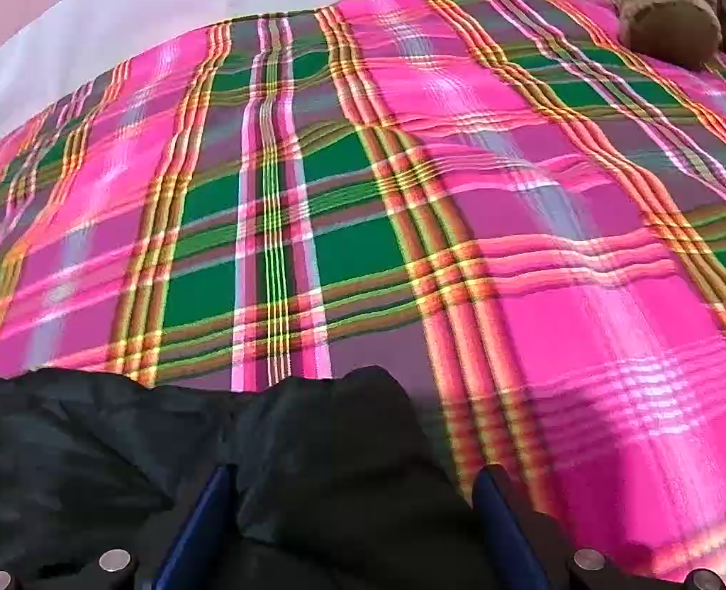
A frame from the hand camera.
<question>Find the distance between the surface at x=505, y=99 and the camera. Give it in cm.</question>
<answer>That's 27.1 centimeters.</answer>
<question>I'm trying to tell which is farther from the camera, the surface at x=313, y=119 or the surface at x=296, y=320.</question>
<answer>The surface at x=313, y=119 is more distant.</answer>
<question>Estimate the camera's range to the surface at x=22, y=108. Give it in cm.</question>
<answer>49.3 centimeters or so.</answer>
<question>What is the true 3D distance from the surface at x=313, y=119 to the surface at x=364, y=8? Give it in cm.</question>
<answer>Looks like 27.4 centimeters.</answer>
<question>Does the surface at x=364, y=8 sit beyond the 30 centimeters mark from the camera? Return a boolean.</question>
<answer>true</answer>
<question>Quick one: depth of the surface at x=216, y=188? Give it in cm.</question>
<answer>Its depth is about 24.6 centimeters.</answer>
<question>Looking at this photo, what's the depth of the surface at x=197, y=420? Give it in cm.</question>
<answer>Somewhere near 13.9 centimeters.</answer>
